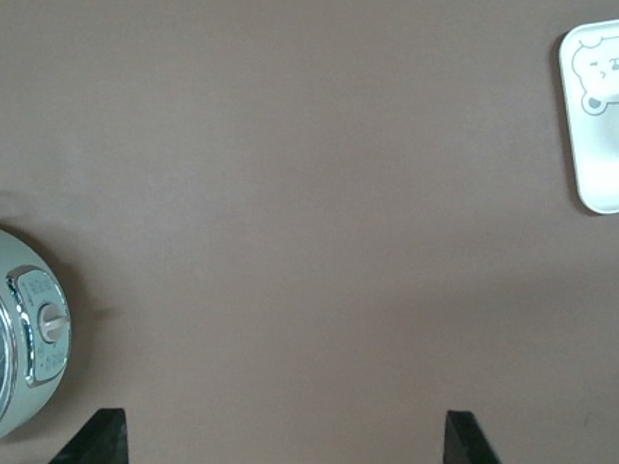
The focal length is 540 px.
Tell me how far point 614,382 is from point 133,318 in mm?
581

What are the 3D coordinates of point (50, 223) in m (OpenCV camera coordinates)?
(-0.301, -0.010, 0.632)

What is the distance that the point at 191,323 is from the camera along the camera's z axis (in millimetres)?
637

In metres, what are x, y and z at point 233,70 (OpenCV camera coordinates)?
(-0.087, -0.187, 0.626)

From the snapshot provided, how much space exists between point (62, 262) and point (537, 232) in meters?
0.56

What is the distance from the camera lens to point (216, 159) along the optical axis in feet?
2.06

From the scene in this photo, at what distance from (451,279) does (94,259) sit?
1.376 feet

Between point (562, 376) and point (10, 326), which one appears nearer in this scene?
point (10, 326)

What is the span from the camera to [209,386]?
0.64 metres

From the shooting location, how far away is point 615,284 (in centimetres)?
63.7

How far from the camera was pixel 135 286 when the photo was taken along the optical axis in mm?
635

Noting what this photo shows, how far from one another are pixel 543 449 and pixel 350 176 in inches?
15.92

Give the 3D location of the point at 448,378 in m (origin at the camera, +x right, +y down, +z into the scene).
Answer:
(0.166, 0.175, 0.640)

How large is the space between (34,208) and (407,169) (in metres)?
0.44

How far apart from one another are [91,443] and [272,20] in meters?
0.57

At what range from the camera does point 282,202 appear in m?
0.63

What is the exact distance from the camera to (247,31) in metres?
0.62

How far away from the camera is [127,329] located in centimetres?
63.7

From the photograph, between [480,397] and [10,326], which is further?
[480,397]

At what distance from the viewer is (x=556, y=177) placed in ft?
2.07
